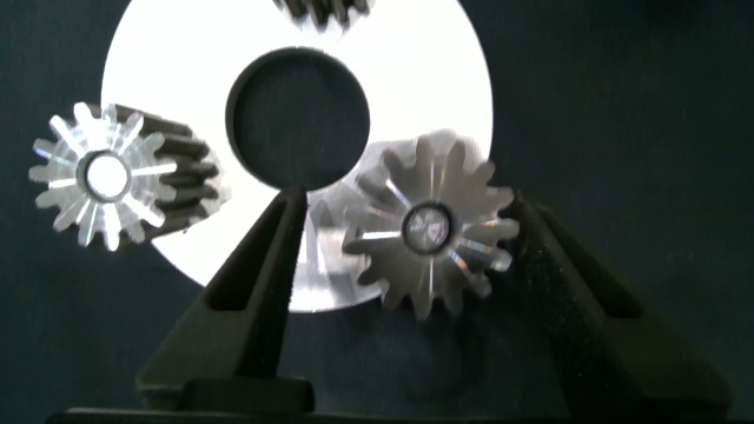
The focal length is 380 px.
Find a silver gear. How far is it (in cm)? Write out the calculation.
Location: (428, 230)
Endpoints: (384, 281), (488, 162)
Apparent span = √((488 - 384)² + (281 - 162)²) = 158 px
Physical span ≈ 4.3 cm
Distance = focal length × physical span / apparent span = 380 × 4.3 / 158 = 10.3 cm
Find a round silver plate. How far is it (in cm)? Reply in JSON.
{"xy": [186, 42], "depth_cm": 13.2}
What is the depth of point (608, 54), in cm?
14.7
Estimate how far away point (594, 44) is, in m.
0.146
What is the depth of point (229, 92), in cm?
13.4
